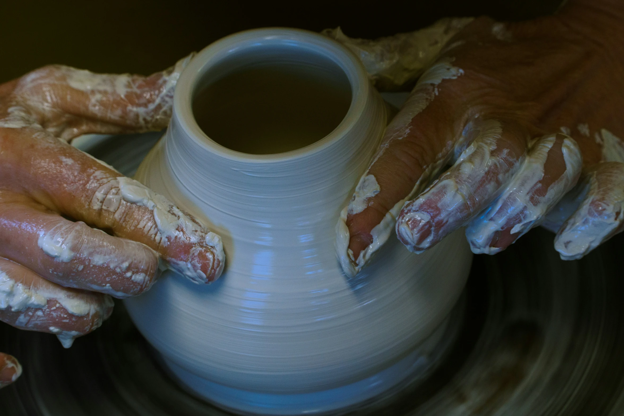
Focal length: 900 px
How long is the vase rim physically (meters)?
About 0.078 m
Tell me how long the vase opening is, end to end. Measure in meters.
About 0.072 m
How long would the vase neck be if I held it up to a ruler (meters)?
About 0.075 m
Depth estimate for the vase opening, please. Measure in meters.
About 0.417 m
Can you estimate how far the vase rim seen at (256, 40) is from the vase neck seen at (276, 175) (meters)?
About 0.070 m
